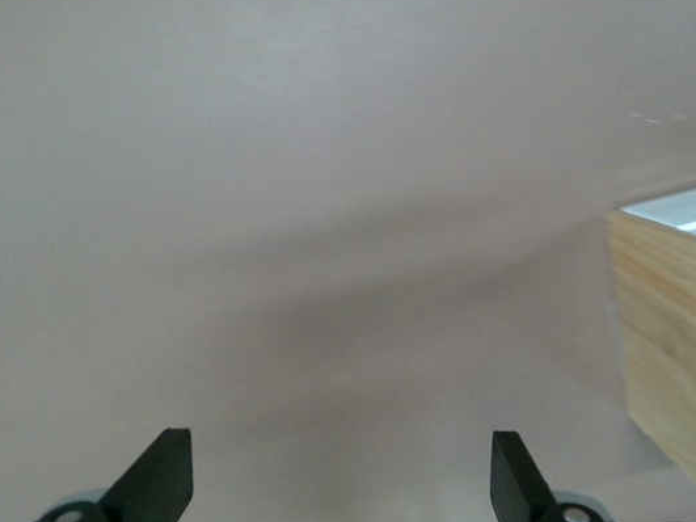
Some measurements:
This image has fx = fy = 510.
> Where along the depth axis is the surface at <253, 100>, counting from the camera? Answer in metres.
0.486 m
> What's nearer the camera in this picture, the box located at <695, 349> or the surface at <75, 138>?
the box located at <695, 349>
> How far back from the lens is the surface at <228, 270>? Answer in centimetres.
53.4 cm
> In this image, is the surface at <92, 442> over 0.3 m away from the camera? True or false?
true
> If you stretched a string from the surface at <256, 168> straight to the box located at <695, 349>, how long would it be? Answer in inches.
17.1 in
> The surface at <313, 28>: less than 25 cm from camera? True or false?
false
